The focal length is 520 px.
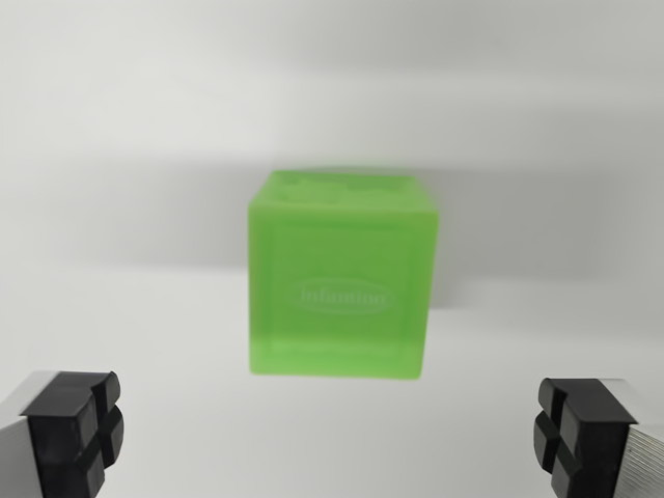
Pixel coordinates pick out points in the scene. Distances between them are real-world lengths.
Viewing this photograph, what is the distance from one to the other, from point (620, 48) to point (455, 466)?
17.7cm

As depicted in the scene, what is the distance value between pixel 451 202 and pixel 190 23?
112mm

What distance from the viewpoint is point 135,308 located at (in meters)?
0.211

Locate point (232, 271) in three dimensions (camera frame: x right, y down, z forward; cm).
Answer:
(-4.1, 0.8, 20.6)

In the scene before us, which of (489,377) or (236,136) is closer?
(236,136)

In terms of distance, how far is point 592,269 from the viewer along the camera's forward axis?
205mm

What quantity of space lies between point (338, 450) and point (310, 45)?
6.51 inches

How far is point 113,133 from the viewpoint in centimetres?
19.1

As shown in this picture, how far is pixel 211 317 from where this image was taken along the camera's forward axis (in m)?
0.212

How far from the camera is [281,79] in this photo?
0.609ft

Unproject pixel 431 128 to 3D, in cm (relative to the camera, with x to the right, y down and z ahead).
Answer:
(3.3, -4.4, 19.0)

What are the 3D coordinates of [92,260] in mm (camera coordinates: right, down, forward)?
(-95, 4, 205)

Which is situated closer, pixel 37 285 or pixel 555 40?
pixel 555 40

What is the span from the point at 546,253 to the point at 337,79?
10.2 cm

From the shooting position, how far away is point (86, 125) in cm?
19.1

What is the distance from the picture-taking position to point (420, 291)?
6.00 inches

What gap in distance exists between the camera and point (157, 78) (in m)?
0.186

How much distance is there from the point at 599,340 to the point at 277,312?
0.449 feet

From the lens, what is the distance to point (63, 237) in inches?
7.97

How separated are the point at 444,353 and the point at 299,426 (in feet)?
0.229

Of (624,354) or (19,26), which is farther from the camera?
(624,354)
